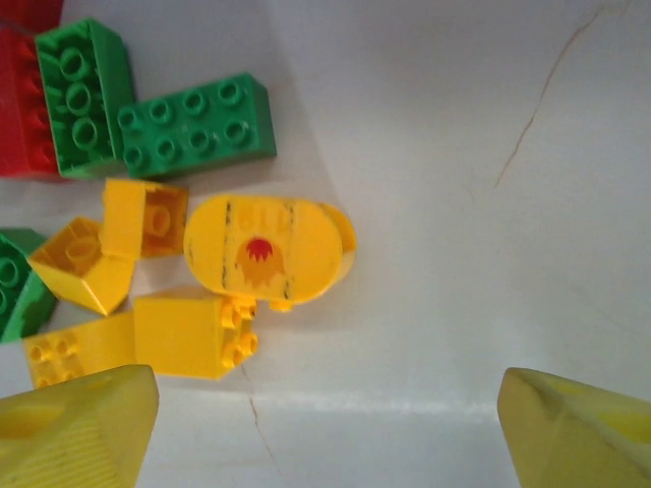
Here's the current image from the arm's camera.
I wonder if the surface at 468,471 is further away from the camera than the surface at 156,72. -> Nope.
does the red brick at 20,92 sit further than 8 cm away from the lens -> Yep.
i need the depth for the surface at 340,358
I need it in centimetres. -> 17.4 cm.
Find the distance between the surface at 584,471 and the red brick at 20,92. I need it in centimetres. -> 23.2 cm.
